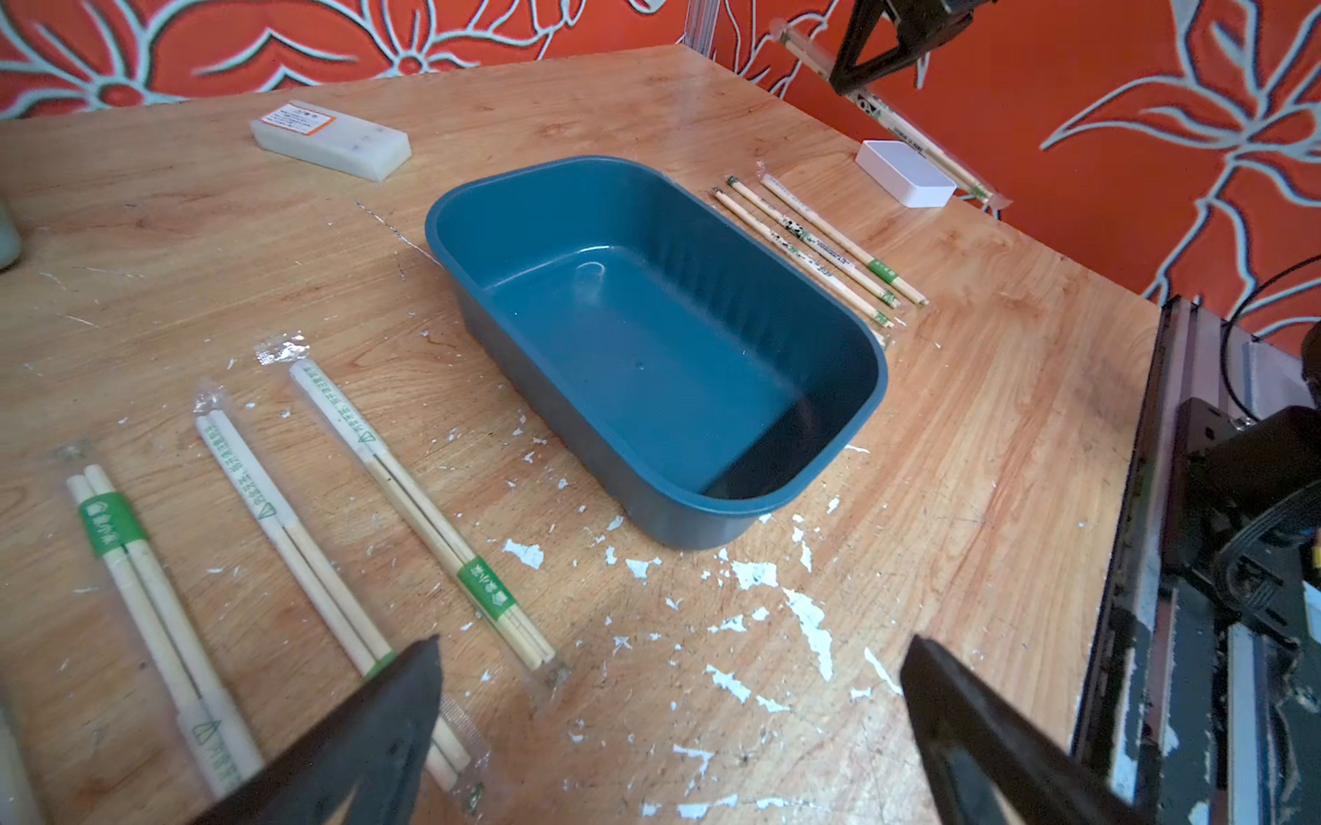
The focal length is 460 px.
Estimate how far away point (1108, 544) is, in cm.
28.5
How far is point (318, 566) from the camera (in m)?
0.19
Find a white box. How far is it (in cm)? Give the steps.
Location: (896, 167)
Opposite edges: (863, 141), (943, 205)
Size in the image = √((943 − 863)² + (205 − 141)²) = 102 px
Actual size ≈ 11.7 cm
Depth = focal length × actual size / size in the image = 460 × 11.7 / 102 = 52.8 cm
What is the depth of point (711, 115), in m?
0.57
